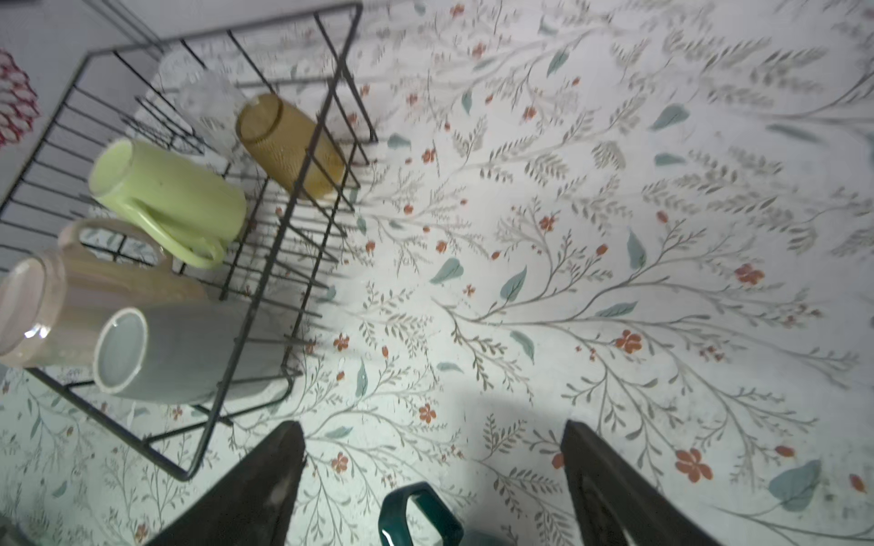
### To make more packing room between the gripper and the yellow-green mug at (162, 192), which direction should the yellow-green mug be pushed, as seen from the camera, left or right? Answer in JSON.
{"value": "left"}

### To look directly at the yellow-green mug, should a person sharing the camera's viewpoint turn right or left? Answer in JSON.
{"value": "left"}

